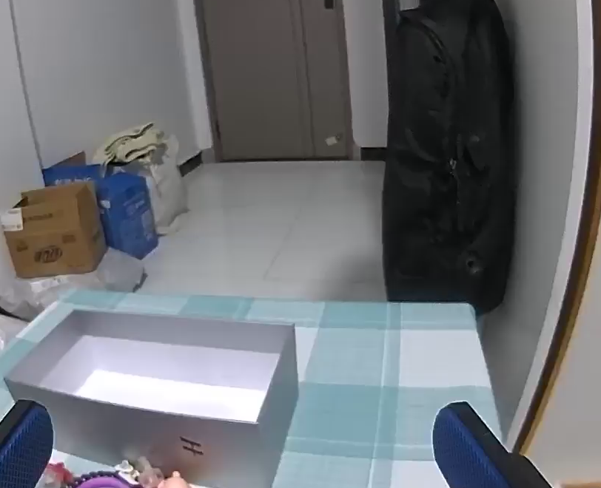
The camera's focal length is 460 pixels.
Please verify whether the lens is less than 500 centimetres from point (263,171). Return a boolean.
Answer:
true
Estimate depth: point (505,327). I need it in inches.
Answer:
21.6 inches
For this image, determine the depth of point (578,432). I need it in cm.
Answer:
45.1 centimetres
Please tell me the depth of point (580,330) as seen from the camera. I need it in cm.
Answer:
39.8 centimetres
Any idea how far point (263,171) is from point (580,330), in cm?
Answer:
220.2 centimetres
